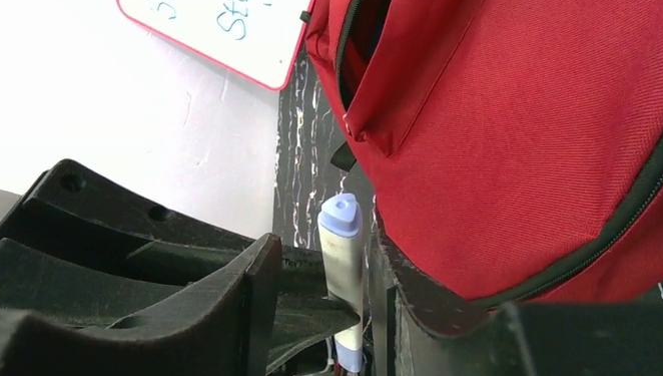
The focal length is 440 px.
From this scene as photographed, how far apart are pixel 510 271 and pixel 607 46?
0.111 metres

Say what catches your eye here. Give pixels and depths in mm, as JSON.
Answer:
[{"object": "blue cap", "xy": [341, 216], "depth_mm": 122}]

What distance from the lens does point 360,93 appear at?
32.2cm

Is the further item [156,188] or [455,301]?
[156,188]

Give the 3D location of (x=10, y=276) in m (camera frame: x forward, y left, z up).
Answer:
(0.135, 0.098, -0.027)

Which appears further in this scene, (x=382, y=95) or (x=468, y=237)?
(x=382, y=95)

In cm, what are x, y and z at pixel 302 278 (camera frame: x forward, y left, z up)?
(16.1, 1.0, -3.3)

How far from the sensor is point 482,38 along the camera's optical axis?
27.3 centimetres

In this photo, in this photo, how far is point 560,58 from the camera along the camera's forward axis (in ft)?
0.706

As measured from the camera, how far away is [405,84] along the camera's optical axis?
0.328 m

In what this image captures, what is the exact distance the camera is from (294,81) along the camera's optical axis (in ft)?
2.316

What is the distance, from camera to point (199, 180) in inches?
30.79

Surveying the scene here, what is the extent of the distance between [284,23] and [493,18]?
41.7 cm

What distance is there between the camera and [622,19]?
17.6cm

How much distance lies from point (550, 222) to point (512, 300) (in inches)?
1.88

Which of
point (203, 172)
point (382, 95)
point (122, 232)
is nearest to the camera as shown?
point (122, 232)

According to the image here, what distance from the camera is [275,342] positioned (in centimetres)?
16.2

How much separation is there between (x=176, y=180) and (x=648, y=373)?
2.597 feet
